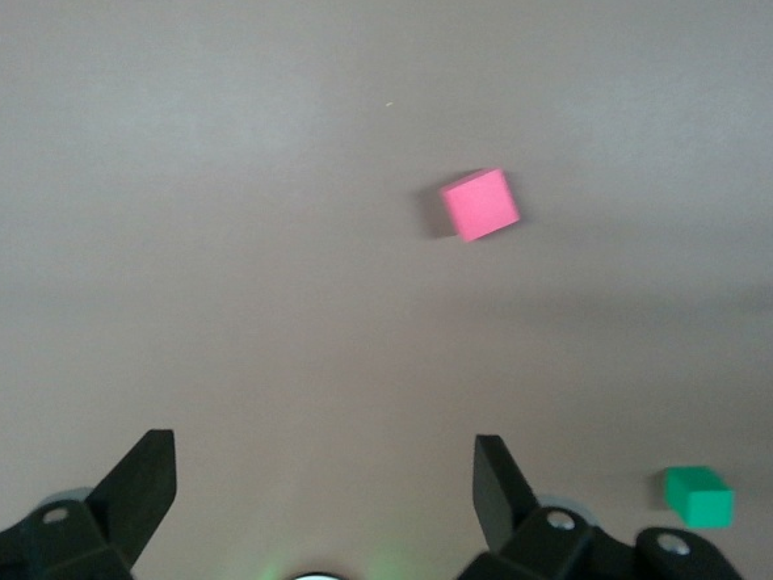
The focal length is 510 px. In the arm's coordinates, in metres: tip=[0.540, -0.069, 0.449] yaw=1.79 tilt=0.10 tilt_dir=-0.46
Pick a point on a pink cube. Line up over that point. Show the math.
Pink cube: pixel (477, 202)
Spot straight below the gripper: (372, 260)
Offset right in the picture ≈ 0.113 m
Offset up in the picture ≈ 0.068 m
Picture right, in the arm's axes = (cos(yaw), sin(yaw)) = (cos(1.79), sin(1.79)) = (-0.217, 0.976)
Picture up, in the arm's axes = (-sin(yaw), cos(yaw)) = (-0.976, -0.217)
Move = offset right × picture right + offset up × picture up = 0.113 × (-0.217, 0.976) + 0.068 × (-0.976, -0.217) = (-0.091, 0.096) m
Target = tip + move = (0.540, -0.069) + (-0.091, 0.096) = (0.449, 0.027) m
Distance to move = √((-0.091)² + 0.096²) = 0.132 m
Already lined up (within 0.02 m)? 0.132 ≥ 0.02, so no
